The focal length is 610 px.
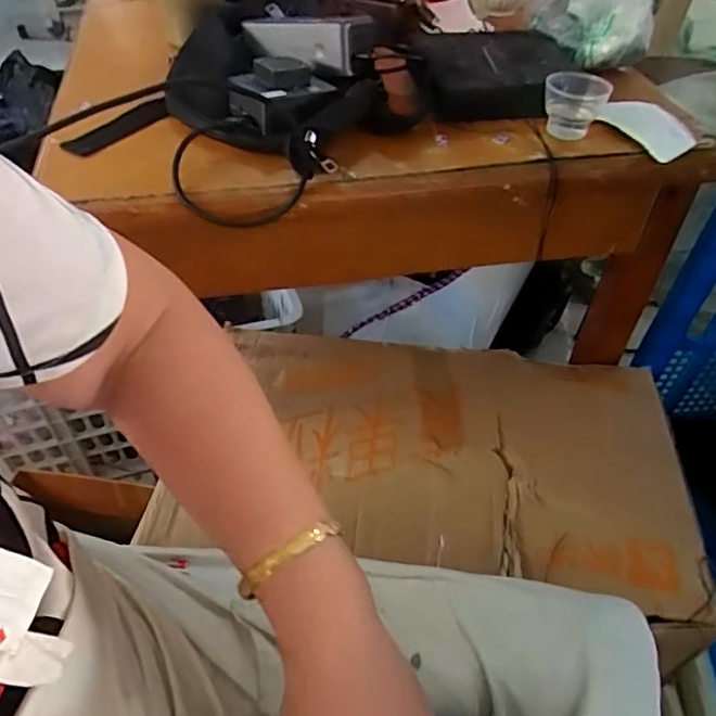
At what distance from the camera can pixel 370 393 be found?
2.223 feet

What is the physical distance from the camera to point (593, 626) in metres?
0.429

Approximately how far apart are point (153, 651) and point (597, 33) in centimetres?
67.9

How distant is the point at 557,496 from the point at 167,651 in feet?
1.292

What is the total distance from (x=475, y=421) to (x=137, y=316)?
43.9cm

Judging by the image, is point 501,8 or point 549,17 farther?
point 501,8

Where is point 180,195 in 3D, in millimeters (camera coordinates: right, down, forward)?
(-140, -128, 482)

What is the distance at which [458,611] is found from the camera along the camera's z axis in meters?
0.427

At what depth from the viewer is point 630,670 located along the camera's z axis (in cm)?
43.0

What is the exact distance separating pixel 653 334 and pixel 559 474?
0.289 meters

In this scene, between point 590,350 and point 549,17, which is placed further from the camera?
point 590,350

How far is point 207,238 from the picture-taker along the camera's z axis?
49.5 cm

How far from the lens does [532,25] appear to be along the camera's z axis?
2.248 ft

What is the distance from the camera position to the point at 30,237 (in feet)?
0.821

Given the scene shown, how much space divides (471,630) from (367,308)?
0.841 metres

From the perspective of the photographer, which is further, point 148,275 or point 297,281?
point 297,281

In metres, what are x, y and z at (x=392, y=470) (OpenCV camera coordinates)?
(0.035, 0.115, 0.624)

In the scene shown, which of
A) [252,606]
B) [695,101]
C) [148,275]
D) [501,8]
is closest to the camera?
[148,275]

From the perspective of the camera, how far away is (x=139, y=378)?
302 millimetres

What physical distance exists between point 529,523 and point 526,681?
0.671 ft

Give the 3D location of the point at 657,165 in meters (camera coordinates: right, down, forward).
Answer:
(0.264, -0.170, 0.536)

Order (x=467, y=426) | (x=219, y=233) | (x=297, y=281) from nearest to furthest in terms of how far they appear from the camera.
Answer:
(x=219, y=233) → (x=297, y=281) → (x=467, y=426)

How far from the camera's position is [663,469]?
608 millimetres
